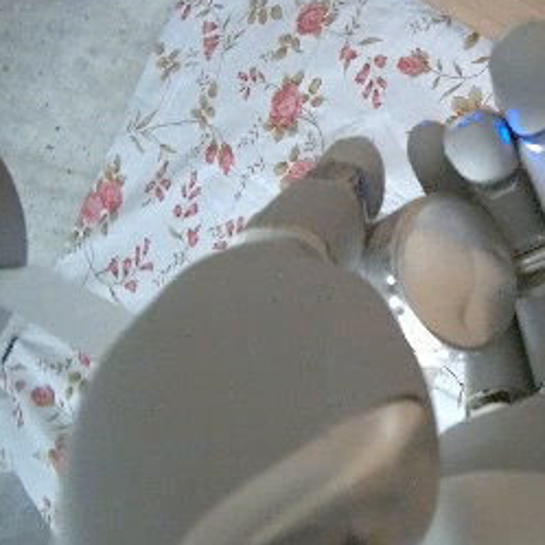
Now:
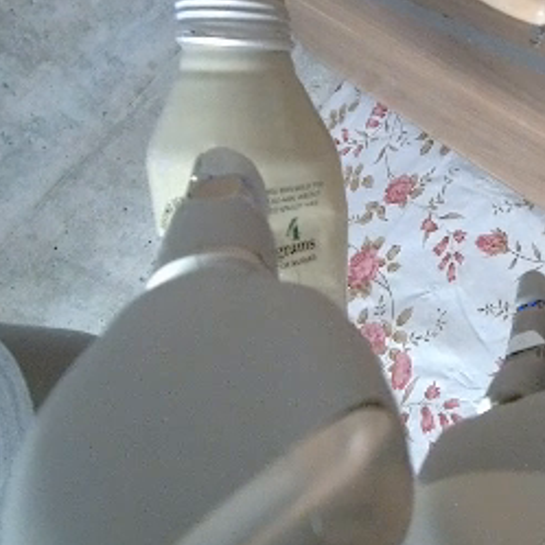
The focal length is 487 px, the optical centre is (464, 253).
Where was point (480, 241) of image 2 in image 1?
[401, 64]
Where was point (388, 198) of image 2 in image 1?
[301, 28]
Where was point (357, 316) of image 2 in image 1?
[291, 155]
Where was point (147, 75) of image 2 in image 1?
out of view
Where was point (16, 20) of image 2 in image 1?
out of view
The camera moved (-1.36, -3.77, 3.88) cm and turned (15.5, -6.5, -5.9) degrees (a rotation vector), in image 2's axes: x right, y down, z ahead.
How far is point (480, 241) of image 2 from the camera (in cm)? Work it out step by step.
In image 1: (401, 64)
Lens distortion: small, but non-square pixels can throw off triangulation
Depth ≈ 63.3 cm
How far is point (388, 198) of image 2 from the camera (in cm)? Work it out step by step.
In image 1: (301, 28)
Lens distortion: small, but non-square pixels can throw off triangulation
Depth ≈ 72.7 cm
